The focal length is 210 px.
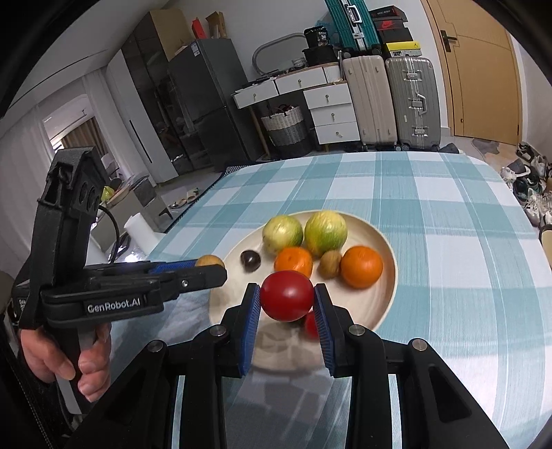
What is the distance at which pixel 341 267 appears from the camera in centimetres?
20.1

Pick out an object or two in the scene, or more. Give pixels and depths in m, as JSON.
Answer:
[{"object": "red tomato", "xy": [287, 295], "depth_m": 0.116}]

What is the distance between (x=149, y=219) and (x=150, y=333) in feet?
3.798

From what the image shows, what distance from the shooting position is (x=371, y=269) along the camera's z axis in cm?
18.4

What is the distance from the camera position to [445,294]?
165mm

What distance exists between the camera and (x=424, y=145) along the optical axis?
135.1 cm

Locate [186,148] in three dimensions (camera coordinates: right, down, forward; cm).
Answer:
(-134.6, -122.1, 245.1)

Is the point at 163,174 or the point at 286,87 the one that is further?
the point at 163,174

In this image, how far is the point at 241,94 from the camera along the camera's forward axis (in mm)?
1594

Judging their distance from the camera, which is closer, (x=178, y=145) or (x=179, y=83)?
(x=179, y=83)

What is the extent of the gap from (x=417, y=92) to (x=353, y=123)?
63.0 cm

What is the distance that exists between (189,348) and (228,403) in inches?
5.21

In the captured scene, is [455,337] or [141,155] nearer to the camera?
[455,337]

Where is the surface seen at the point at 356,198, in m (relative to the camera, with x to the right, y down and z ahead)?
(0.116, -0.067, 0.331)

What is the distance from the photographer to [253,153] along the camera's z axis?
2.031m

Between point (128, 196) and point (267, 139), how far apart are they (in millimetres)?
1499

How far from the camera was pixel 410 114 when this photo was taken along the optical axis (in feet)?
4.033

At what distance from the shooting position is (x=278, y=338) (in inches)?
7.36
